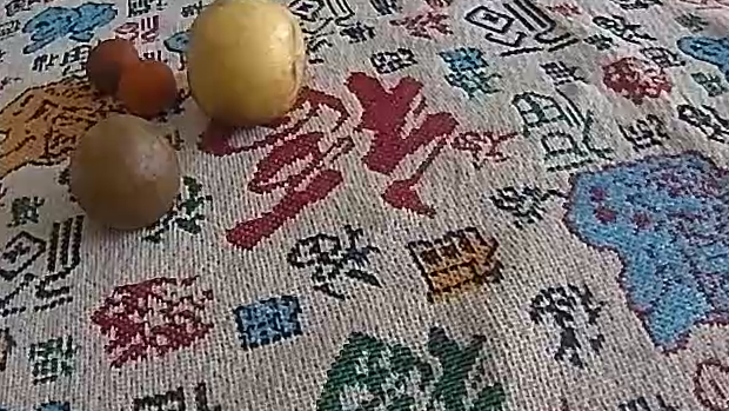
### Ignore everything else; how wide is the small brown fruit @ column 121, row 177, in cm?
4.7 cm

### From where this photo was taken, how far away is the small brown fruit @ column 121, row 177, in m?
0.287 m

